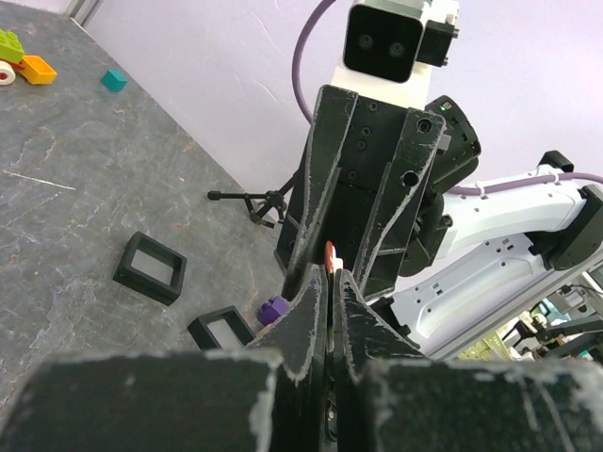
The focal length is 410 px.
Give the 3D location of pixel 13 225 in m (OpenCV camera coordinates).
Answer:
(-0.274, 0.000, 0.412)

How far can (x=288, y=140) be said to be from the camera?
818mm

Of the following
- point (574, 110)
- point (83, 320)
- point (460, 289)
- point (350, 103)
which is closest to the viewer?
point (350, 103)

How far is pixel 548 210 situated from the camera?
410mm

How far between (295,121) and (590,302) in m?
0.90

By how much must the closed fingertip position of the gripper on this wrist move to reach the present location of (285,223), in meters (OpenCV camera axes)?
(-0.020, -0.020, 0.095)

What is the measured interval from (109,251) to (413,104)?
0.38 meters

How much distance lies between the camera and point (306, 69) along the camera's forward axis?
77.1 cm

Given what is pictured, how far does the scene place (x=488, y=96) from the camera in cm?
70.6

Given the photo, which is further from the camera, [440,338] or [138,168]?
[440,338]

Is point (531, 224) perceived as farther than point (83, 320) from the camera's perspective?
Yes

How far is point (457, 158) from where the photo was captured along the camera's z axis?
11.91 inches

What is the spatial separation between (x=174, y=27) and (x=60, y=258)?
1.834ft

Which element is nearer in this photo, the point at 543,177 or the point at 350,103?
the point at 350,103

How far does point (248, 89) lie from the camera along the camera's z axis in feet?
2.64

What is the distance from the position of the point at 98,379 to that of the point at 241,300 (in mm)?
559

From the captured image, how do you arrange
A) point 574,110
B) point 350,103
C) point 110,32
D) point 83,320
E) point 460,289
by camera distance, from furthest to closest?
point 110,32, point 574,110, point 460,289, point 83,320, point 350,103

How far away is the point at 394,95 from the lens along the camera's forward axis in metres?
0.24

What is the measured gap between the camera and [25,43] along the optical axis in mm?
627

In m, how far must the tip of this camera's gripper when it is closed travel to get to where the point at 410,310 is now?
0.41

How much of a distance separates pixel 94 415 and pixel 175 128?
0.81 m

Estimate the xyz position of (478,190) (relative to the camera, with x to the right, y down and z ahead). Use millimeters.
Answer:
(178, -36, 395)

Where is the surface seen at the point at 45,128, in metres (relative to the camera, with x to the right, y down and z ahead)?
(-0.318, -0.122, 0.535)

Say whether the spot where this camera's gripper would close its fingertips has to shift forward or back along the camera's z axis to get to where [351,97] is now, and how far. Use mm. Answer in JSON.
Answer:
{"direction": "forward", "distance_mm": 72}

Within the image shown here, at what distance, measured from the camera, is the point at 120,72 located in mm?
787

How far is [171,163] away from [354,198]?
0.53 metres

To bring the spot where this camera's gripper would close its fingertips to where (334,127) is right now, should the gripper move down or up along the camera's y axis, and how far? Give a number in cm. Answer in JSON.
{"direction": "up", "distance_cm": 7.1}
